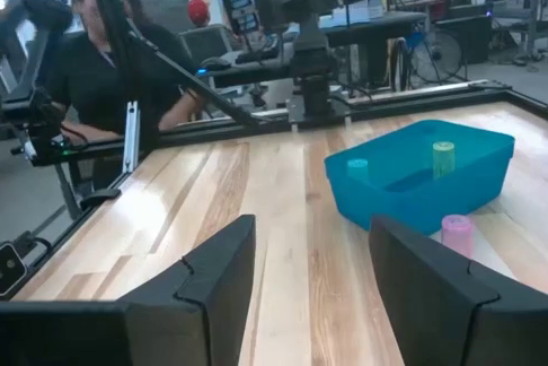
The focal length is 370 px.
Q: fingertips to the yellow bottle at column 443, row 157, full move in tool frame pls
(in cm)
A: Right: 17.3 centimetres, down: 8.1 centimetres and forward: 29.0 centimetres
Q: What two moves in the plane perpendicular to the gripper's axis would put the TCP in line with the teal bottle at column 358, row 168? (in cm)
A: Right: 7.5 centimetres and down: 9.0 centimetres
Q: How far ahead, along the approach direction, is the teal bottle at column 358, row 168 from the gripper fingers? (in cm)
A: 27.9 centimetres
